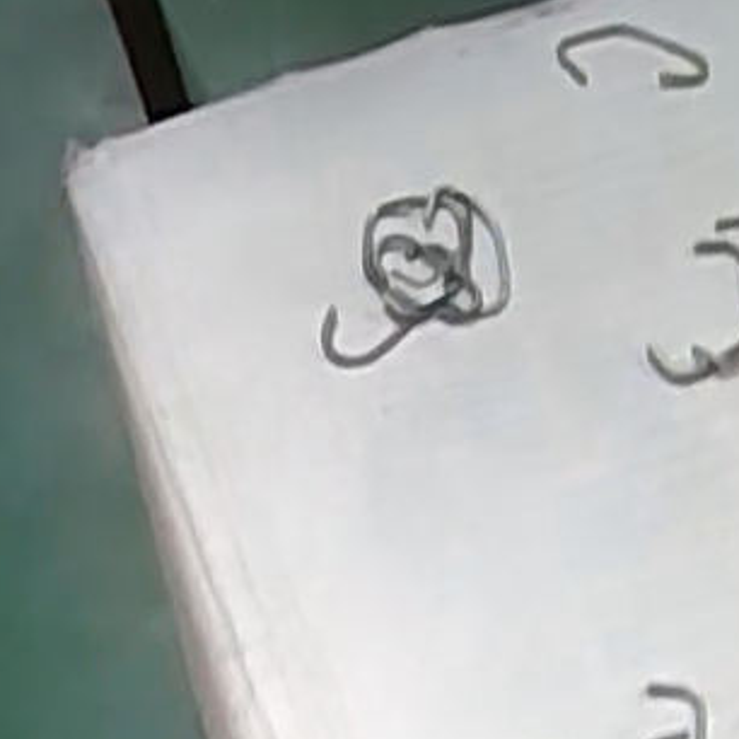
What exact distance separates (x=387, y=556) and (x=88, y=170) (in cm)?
13.3

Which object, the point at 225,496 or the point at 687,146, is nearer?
the point at 225,496

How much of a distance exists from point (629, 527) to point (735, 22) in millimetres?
144

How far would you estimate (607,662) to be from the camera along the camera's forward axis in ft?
1.094

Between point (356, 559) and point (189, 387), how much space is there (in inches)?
2.35

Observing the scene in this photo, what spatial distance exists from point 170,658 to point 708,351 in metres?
0.891

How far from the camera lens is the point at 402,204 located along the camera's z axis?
396 mm

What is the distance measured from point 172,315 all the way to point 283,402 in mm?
37

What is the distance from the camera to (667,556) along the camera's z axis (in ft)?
1.130

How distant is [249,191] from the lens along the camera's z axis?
401 mm

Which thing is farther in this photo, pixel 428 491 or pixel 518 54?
pixel 518 54

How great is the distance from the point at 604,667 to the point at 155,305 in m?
0.140

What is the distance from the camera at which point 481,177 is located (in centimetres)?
40.1

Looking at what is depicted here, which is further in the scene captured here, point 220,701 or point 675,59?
point 675,59

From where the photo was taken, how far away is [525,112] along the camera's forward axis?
40.8 cm

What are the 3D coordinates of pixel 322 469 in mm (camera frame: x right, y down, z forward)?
(-11, 23, 364)

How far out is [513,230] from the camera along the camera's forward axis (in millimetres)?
392

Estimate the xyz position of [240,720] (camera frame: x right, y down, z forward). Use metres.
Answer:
(-0.028, 0.075, 0.340)

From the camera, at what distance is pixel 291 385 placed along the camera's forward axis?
0.376 meters

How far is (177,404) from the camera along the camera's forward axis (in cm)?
37.6

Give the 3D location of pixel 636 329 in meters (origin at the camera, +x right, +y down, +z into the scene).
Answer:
(0.062, -0.009, 0.372)
